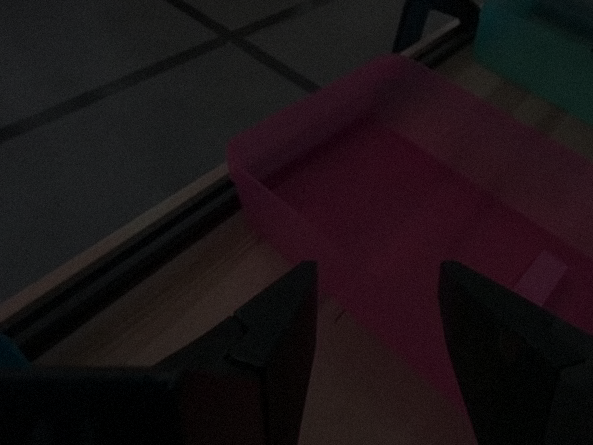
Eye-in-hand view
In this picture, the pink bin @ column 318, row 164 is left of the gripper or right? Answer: Left.
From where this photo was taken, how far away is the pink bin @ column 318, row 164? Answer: Approx. 0.358 metres.
